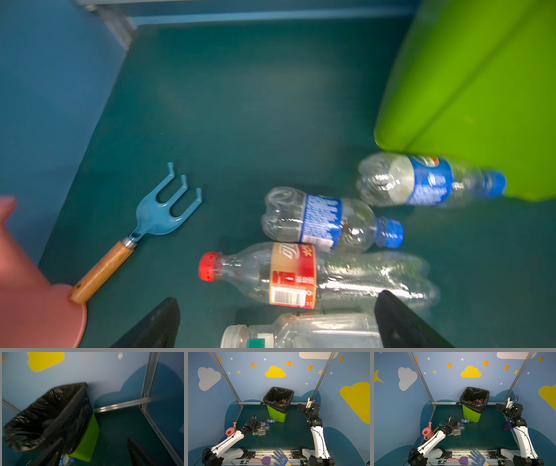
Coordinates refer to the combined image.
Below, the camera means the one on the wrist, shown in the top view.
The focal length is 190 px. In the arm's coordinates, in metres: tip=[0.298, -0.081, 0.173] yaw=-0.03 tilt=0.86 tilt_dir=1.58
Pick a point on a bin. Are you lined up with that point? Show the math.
Bin: pixel (463, 93)
Spot straight below the gripper: (277, 288)
Offset right in the picture ≈ 0.168 m
Offset up in the picture ≈ 0.149 m
Picture right, in the arm's axes = (cos(yaw), sin(yaw)) = (cos(-0.03), sin(-0.03)) = (1.000, -0.030)
Picture up, in the arm's axes = (-sin(yaw), cos(yaw)) = (0.030, 1.000)
Move = offset right * picture right + offset up * picture up = 0.168 * (1.000, -0.030) + 0.149 * (0.030, 1.000) = (0.172, 0.144) m
Target = tip + move = (0.298, -0.081) + (0.172, 0.144) = (0.470, 0.063) m
Length of the move = sqrt(0.172^2 + 0.144^2) = 0.224 m
Lined up (within 0.02 m)? 0.224 >= 0.02, so no
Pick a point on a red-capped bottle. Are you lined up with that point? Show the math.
Red-capped bottle: pixel (293, 275)
Spot straight below the gripper: (277, 288)
Offset right in the picture ≈ 0.016 m
Offset up in the picture ≈ 0.010 m
Picture right, in the arm's axes = (cos(yaw), sin(yaw)) = (cos(-0.03), sin(-0.03)) = (1.000, -0.030)
Picture up, in the arm's axes = (-sin(yaw), cos(yaw)) = (0.030, 1.000)
Move = offset right * picture right + offset up * picture up = 0.016 * (1.000, -0.030) + 0.010 * (0.030, 1.000) = (0.016, 0.010) m
Target = tip + move = (0.298, -0.081) + (0.016, 0.010) = (0.314, -0.071) m
Length of the move = sqrt(0.016^2 + 0.010^2) = 0.019 m
Lined up (within 0.02 m)? 0.019 < 0.02, so yes
